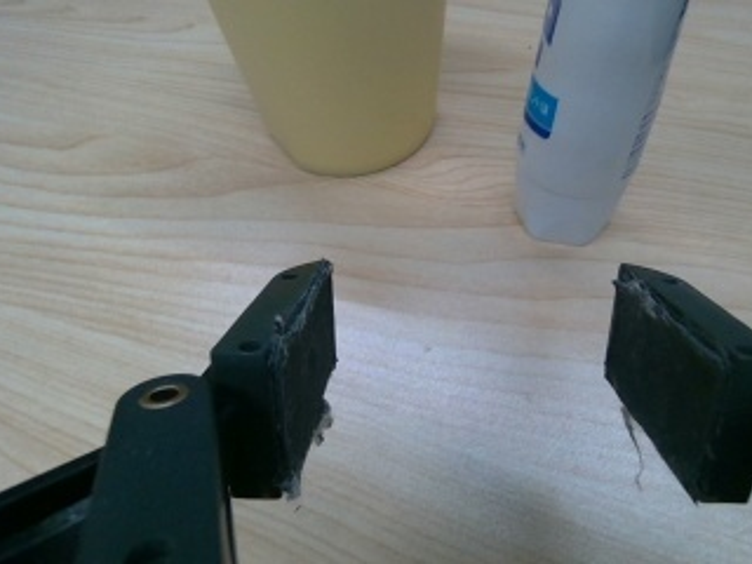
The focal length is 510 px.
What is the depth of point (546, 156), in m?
0.149
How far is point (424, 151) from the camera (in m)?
0.210
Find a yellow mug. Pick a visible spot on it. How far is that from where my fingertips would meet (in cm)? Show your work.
Where the fingertips would meet: pixel (471, 311), depth ~ 11.2 cm
Yellow mug: pixel (337, 57), depth ~ 15.7 cm
Ahead = object depth - fingertip depth = 15.7 - 11.2 = 4.5 cm
Right of the fingertips ~ -3.8 cm
Down from the fingertips ~ -7.6 cm
Total distance = sqrt(ahead**2 + right**2 + down**2) = sqrt(4.5**2 + (-3.8)**2 + (-7.6)**2) = 9.6 cm
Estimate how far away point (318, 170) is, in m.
0.200
